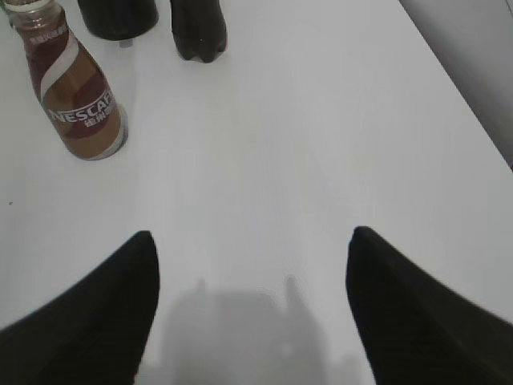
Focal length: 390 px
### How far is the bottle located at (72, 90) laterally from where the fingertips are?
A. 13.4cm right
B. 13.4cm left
B. 13.4cm left

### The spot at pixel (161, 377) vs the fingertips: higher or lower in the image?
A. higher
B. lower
B. lower

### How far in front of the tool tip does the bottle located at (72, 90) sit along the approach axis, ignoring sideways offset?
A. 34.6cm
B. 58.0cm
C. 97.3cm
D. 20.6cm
D. 20.6cm

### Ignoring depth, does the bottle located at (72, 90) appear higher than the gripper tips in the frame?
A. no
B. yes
B. yes

